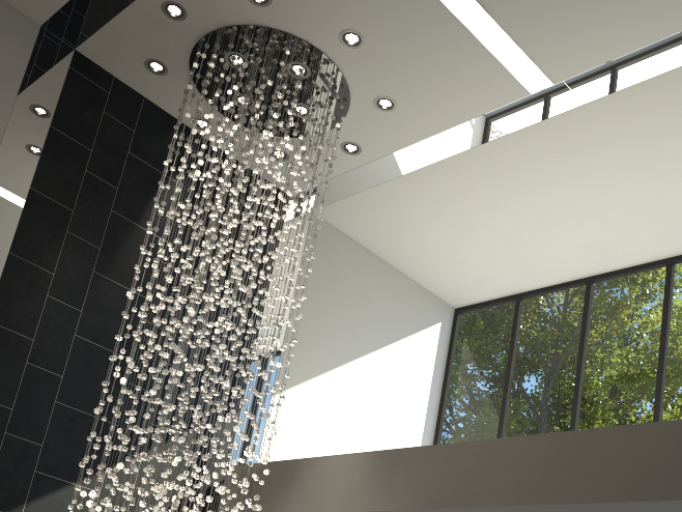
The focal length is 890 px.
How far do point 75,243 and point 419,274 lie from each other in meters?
3.96

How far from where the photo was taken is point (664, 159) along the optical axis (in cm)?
742

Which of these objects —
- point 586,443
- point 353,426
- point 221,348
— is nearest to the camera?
point 586,443

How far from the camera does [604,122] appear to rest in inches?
283

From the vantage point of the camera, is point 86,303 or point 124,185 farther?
point 124,185

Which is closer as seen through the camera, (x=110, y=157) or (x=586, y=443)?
(x=586, y=443)

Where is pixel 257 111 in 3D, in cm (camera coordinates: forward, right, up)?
(793, -69, 117)

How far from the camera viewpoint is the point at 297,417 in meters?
8.41

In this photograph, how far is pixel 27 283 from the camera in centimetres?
688

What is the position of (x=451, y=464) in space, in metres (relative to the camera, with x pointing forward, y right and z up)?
(6.27, 0.80, -1.49)

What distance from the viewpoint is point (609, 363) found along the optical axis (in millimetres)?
8555

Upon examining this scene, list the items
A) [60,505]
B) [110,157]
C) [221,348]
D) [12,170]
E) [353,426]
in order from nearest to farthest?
1. [221,348]
2. [60,505]
3. [12,170]
4. [110,157]
5. [353,426]

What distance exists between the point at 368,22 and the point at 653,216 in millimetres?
3162

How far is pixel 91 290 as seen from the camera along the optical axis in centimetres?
724

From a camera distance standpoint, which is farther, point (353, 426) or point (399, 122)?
point (353, 426)

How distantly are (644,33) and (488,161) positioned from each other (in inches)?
72.7

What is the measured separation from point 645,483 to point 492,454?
1.20 m

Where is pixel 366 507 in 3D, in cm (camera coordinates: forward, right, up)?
(668, 20, -192)

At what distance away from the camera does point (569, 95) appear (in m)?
7.02

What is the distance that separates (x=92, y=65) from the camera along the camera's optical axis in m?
7.79

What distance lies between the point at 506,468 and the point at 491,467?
0.41 feet

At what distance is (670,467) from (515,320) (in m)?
4.65

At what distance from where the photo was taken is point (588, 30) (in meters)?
6.44
